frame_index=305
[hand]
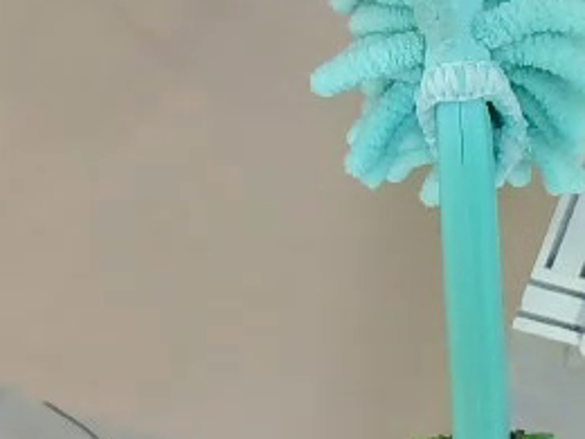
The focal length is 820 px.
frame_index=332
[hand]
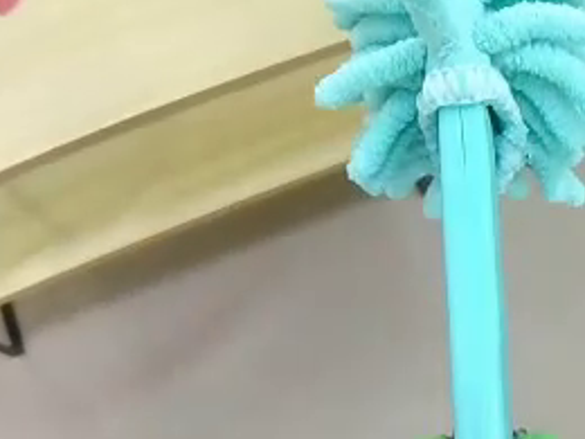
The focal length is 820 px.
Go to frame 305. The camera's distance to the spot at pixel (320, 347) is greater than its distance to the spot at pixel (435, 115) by 38 centimetres.
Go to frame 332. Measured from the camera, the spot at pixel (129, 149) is 59 centimetres away.
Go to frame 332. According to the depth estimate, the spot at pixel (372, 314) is 71 centimetres from the camera.
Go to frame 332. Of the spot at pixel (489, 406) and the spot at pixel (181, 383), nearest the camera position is the spot at pixel (489, 406).
